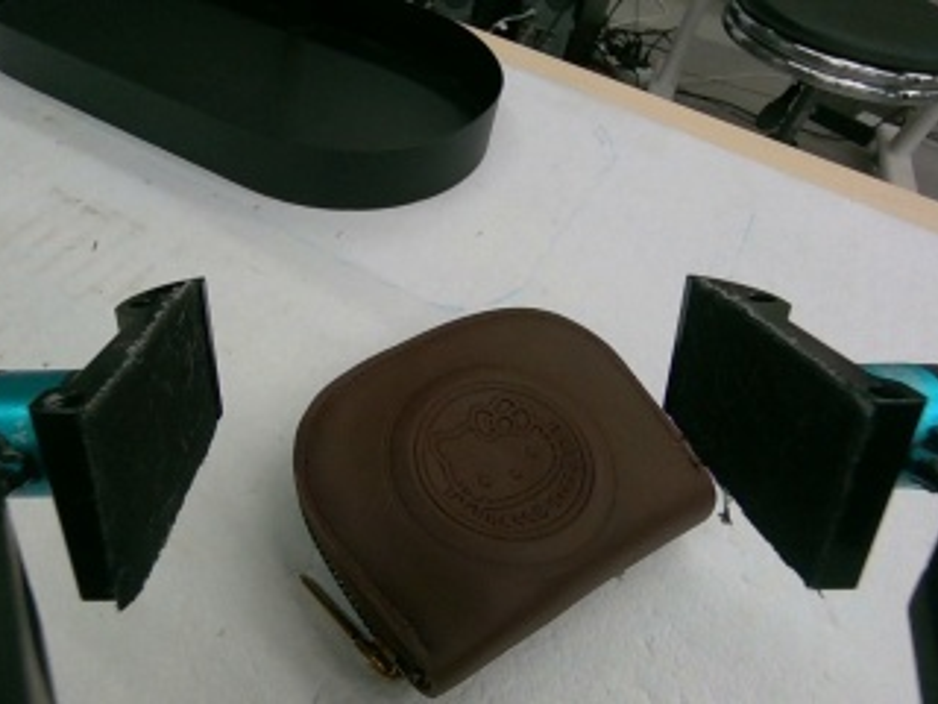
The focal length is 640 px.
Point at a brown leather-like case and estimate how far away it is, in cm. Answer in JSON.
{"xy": [499, 470], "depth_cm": 16.4}
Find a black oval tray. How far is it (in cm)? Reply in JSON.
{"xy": [320, 98], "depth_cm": 32.8}
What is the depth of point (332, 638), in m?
0.16
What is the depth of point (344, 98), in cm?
33.0
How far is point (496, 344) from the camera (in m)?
0.19
